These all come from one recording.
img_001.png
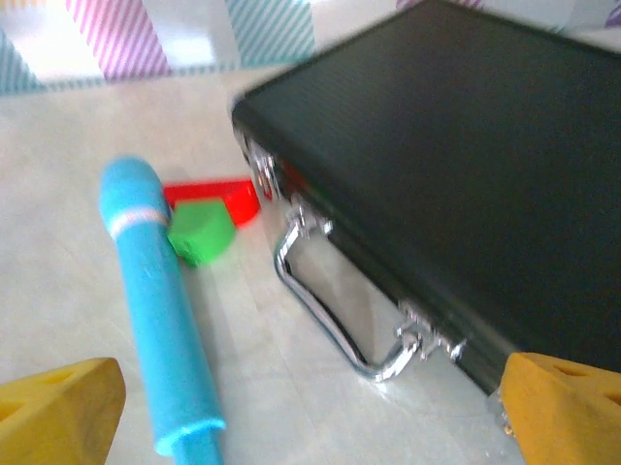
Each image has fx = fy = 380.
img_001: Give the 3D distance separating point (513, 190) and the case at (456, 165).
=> around 2.9 cm
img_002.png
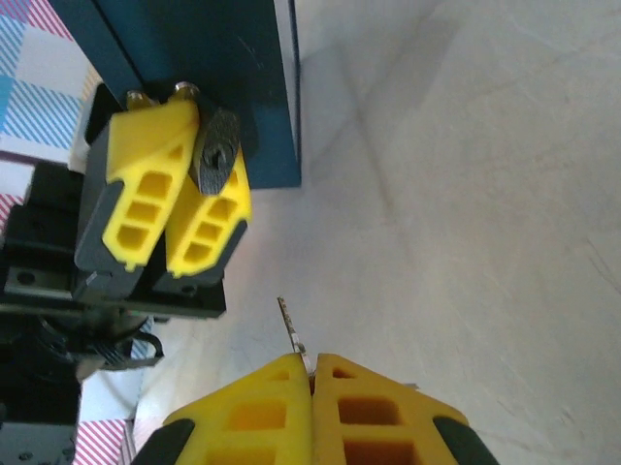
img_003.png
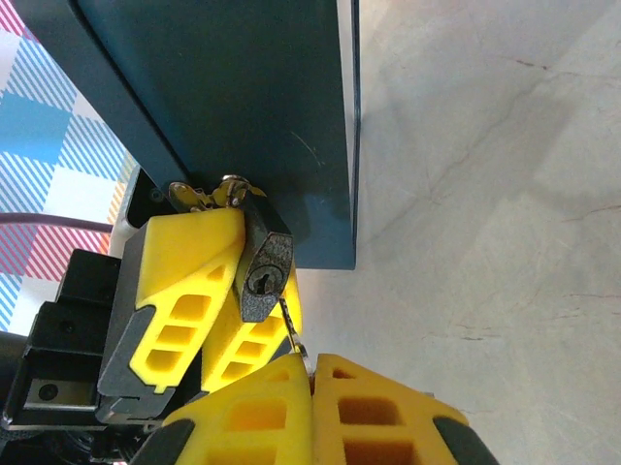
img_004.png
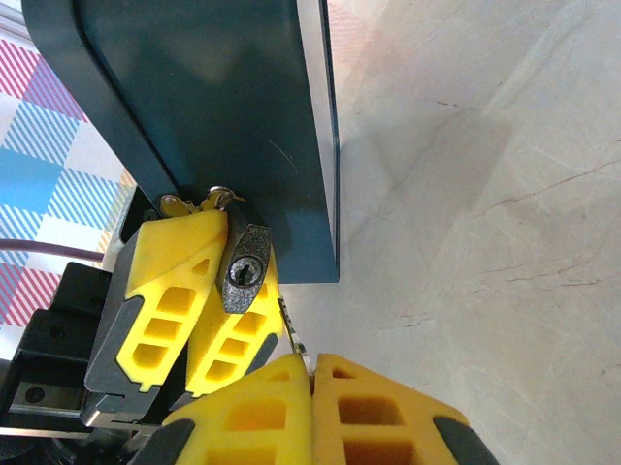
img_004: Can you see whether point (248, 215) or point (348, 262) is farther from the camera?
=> point (348, 262)
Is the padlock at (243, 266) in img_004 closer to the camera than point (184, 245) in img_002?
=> yes
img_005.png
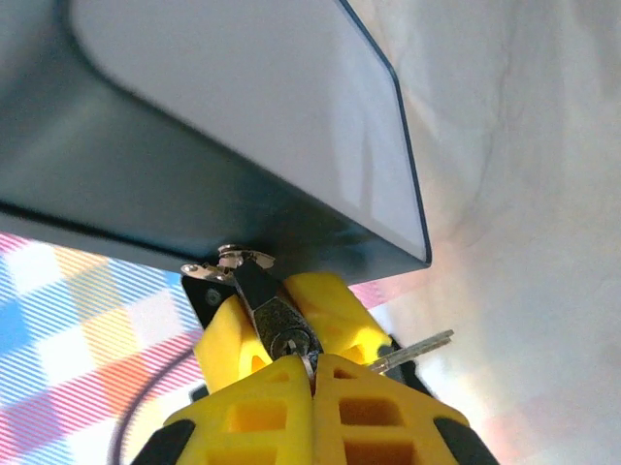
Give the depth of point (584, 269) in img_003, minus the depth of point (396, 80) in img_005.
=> -10.4 cm
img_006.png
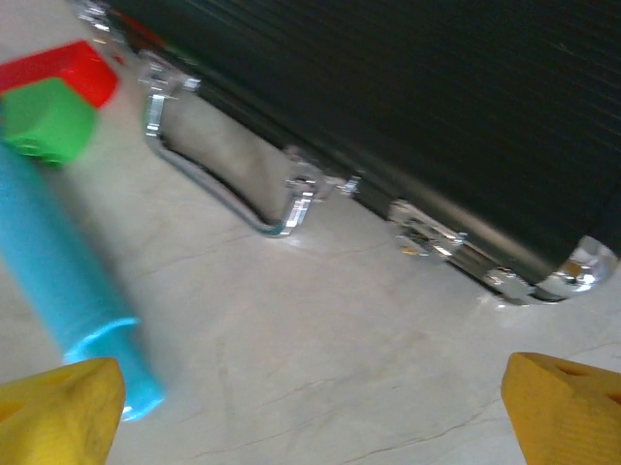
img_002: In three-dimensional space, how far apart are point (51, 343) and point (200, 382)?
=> around 19.0 cm
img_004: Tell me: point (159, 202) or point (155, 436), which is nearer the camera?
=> point (155, 436)
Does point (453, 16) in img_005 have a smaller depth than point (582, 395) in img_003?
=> no
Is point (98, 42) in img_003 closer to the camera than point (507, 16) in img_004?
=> yes
